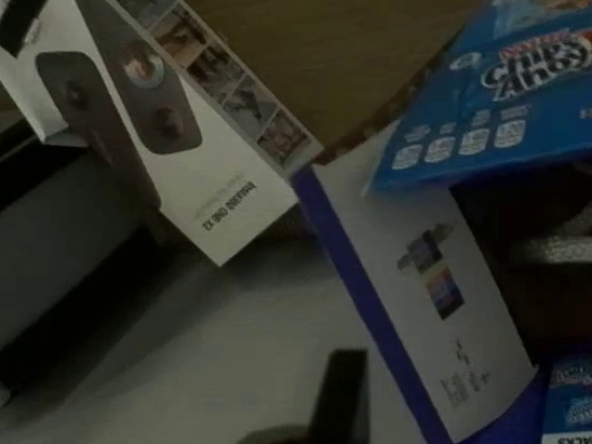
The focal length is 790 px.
depth to pixel 406,107 (centimetres)	34
which nearer pixel 359,372 or pixel 48,177	pixel 359,372
pixel 352,391 camera depth (centimetres)	14
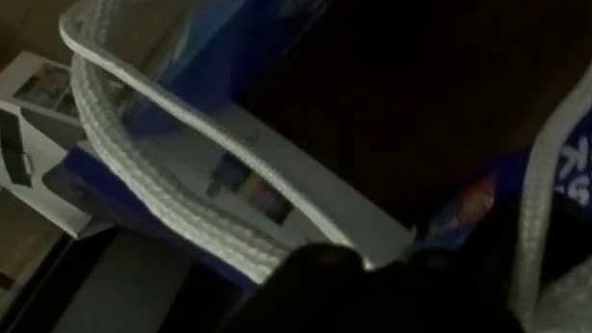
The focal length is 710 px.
depth to pixel 30,290 (centimetres)	64
which nearer pixel 392,218 or pixel 526,7	pixel 392,218
pixel 378,243 camera depth (centimetres)	35
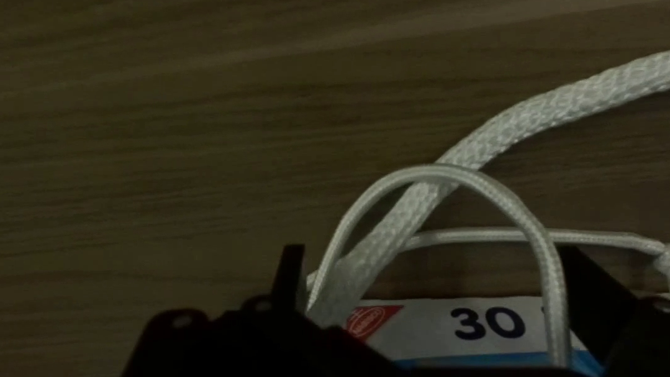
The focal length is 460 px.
depth to pixel 53,353 (centimetres)	26
pixel 179,128 camera depth (centimetres)	19
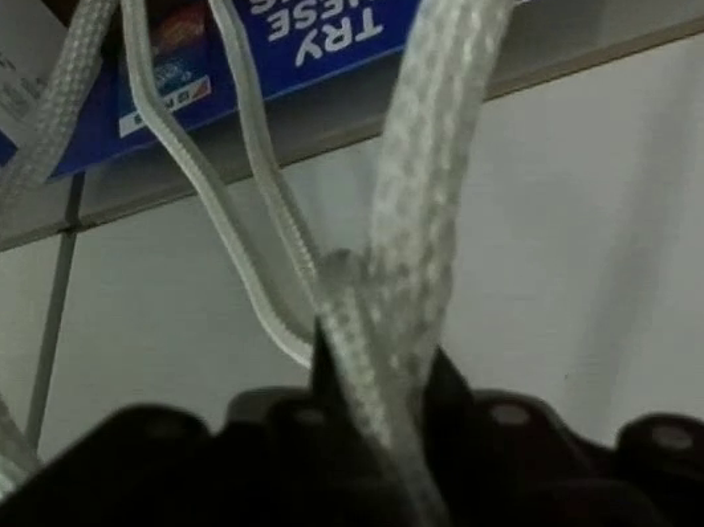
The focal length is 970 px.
depth to pixel 216,24 (centimetres)	42
pixel 352,489 camera depth (centimetres)	11
